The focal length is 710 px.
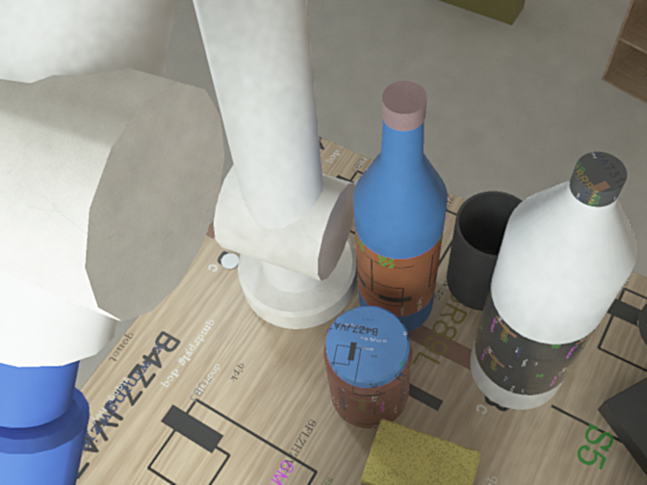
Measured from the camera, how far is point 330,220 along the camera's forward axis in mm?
603

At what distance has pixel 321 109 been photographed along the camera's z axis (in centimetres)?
201.9

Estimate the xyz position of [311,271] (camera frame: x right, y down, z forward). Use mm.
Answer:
(-10, 25, 617)

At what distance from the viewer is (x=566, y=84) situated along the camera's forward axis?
2.005m

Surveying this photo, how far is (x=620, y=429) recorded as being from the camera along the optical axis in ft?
2.070

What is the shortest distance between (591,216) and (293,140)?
21.4cm

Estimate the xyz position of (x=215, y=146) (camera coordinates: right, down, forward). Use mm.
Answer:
(-45, -40, 294)

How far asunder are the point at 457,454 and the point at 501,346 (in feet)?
0.347

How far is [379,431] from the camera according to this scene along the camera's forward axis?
62.2cm

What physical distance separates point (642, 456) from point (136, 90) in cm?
55.9

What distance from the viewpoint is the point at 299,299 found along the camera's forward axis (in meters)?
0.699

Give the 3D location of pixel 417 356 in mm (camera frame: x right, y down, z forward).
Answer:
(92, 112, 697)

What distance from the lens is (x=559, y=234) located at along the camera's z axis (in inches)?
17.66

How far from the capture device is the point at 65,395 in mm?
315

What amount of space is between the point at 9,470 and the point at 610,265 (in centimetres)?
36.2

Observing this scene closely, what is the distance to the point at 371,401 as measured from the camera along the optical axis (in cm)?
59.2
